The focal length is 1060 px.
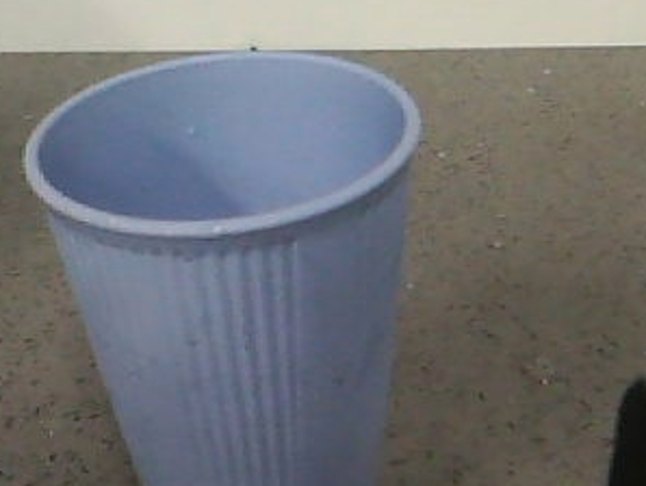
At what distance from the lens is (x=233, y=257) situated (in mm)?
191

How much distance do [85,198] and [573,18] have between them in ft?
1.12

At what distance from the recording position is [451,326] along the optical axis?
13.18 inches

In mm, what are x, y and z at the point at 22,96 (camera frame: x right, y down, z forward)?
(-144, -70, 502)

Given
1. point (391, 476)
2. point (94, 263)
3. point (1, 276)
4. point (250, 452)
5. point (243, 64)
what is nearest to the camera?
point (94, 263)

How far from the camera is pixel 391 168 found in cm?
20.2

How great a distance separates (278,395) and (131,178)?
0.07 m

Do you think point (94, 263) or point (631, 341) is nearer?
point (94, 263)

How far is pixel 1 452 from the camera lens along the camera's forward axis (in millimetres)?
299

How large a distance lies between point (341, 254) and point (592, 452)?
12.1cm

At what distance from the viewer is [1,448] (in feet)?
0.98

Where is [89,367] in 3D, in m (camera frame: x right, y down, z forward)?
(-0.072, 0.038, 0.329)

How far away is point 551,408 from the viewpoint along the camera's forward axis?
0.986 ft

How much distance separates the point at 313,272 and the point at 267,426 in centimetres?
3.9

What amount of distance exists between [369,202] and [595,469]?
121 mm

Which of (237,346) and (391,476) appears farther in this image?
(391,476)

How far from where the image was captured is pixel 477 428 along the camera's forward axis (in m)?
0.29

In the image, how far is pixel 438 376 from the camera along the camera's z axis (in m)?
0.32

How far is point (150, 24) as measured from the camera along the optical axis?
1.771 feet

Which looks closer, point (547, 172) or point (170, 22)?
point (547, 172)

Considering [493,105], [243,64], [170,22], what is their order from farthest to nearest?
[170,22]
[493,105]
[243,64]

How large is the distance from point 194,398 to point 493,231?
19.1 cm

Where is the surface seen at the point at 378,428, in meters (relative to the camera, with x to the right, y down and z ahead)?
(0.012, 0.042, 0.245)
